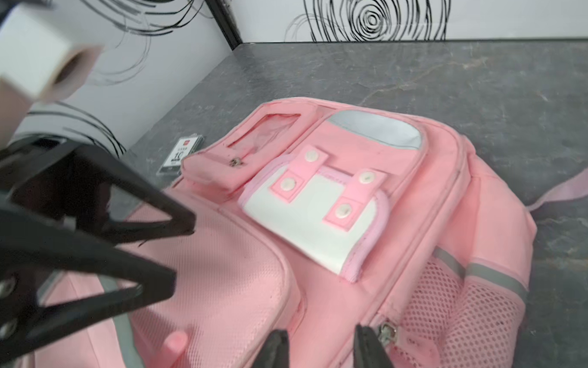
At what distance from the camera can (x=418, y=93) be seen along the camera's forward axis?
0.410 metres

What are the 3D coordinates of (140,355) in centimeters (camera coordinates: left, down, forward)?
(8.4, 8.9, 17.1)

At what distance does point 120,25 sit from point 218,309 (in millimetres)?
700

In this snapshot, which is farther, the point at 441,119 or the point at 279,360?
the point at 441,119

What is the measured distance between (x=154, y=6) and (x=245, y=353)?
775 millimetres

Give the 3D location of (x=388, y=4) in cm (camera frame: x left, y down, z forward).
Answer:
(-18.0, -31.8, 52.5)

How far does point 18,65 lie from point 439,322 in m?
0.244

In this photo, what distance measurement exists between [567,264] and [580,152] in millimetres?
122

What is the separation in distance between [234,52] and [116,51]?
0.263 metres

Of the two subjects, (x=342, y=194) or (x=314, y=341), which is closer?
(x=314, y=341)

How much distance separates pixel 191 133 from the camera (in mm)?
600

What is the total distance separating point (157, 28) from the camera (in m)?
0.710

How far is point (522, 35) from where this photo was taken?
1.368ft

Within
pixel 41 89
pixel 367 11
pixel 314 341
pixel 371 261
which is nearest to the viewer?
pixel 41 89

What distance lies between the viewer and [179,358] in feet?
0.565

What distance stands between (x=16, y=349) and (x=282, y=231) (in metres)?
0.141

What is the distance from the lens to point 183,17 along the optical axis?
2.439 ft

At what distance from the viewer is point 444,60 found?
430 mm

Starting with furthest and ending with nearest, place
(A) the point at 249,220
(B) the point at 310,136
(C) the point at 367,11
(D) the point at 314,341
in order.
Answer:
(C) the point at 367,11, (B) the point at 310,136, (A) the point at 249,220, (D) the point at 314,341

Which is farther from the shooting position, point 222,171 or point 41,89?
point 222,171

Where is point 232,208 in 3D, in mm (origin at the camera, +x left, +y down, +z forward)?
(53, 20, 262)

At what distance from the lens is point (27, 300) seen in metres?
0.143

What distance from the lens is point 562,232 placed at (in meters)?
0.235
